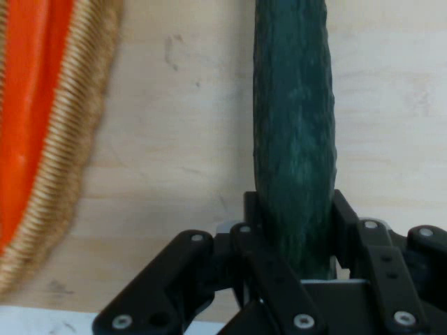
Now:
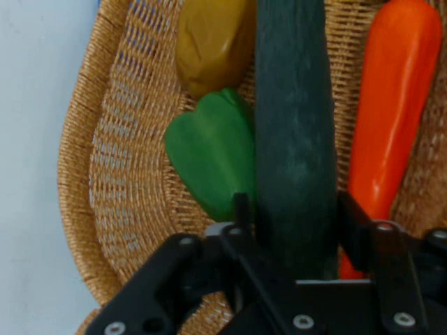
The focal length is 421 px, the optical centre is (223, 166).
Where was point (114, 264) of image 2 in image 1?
out of view
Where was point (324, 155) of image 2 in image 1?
moved
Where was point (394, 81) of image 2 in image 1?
[31, 40]
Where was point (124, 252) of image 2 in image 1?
out of view
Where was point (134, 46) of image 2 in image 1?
out of view
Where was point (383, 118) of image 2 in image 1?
[22, 80]
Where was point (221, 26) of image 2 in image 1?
out of view
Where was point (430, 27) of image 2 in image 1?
out of view
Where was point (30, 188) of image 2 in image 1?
out of view
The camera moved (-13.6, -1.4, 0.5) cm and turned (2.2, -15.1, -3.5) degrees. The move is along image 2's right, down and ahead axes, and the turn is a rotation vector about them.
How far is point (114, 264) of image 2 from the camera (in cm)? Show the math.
Same point in image 1: out of view, so can't triangulate
Estimated depth ~ 30.6 cm
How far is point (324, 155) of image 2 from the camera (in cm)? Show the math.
Same point in image 1: it moved, so can't triangulate
Estimated depth ~ 17.1 cm
